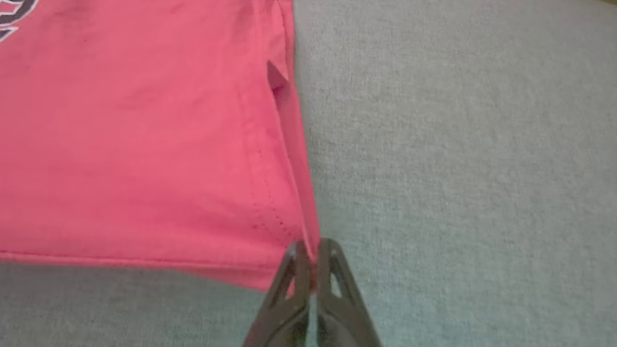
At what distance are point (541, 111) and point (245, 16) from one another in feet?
0.63

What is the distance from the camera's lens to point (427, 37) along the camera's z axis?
264 millimetres

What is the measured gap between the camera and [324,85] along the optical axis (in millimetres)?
223

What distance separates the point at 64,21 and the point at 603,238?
0.33 m

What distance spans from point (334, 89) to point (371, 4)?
0.10m

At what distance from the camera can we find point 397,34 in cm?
26.2

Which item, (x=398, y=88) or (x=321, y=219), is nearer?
(x=321, y=219)

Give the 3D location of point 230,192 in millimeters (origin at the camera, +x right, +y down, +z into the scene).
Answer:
(-33, 8, 159)

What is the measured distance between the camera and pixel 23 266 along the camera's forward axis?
0.495ft

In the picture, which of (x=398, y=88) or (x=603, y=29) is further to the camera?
(x=603, y=29)

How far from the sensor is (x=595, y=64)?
0.28 metres

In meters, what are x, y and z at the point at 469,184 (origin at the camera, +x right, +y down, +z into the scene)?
(0.085, 0.006, 0.195)

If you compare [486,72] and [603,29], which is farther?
[603,29]

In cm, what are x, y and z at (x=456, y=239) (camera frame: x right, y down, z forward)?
(7.2, 3.2, 17.6)

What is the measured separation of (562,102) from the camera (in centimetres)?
24.2

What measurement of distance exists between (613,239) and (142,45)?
0.915ft

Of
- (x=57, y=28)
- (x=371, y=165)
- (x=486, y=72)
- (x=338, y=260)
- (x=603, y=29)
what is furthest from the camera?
(x=603, y=29)

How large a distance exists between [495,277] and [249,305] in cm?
11.4

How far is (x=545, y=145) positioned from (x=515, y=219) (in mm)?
60

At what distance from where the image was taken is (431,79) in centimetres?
23.8

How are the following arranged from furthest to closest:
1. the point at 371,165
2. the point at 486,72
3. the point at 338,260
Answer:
the point at 486,72, the point at 371,165, the point at 338,260

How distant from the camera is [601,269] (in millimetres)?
174

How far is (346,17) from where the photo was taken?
267mm
